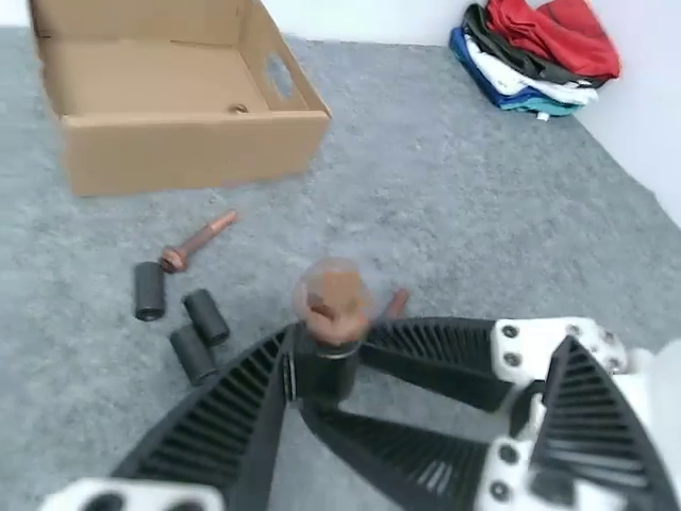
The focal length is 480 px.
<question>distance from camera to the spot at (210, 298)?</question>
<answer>10.7 inches</answer>
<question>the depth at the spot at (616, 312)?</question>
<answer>17.8 inches</answer>
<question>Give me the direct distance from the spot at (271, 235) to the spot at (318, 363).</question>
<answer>7.3 inches</answer>
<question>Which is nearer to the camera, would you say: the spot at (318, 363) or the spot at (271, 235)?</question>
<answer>The spot at (318, 363)</answer>
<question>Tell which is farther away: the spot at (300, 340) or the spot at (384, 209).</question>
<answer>The spot at (384, 209)</answer>
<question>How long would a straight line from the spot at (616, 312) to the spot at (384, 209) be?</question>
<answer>10.1 inches</answer>
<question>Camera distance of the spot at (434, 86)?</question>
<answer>17.9 inches</answer>
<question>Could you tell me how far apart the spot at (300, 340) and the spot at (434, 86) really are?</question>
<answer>15.1 inches</answer>
